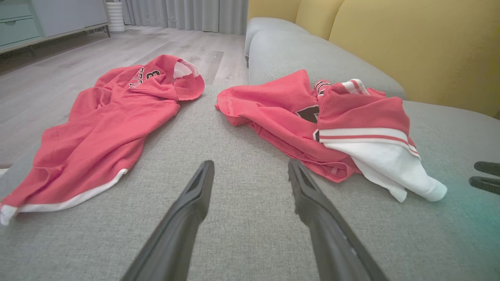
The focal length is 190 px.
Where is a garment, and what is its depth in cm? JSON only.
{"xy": [336, 126], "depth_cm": 21.1}
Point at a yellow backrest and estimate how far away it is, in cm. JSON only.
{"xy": [427, 40], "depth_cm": 66.8}
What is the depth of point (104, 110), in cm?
25.9
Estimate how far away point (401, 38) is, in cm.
79.3
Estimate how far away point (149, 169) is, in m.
0.218
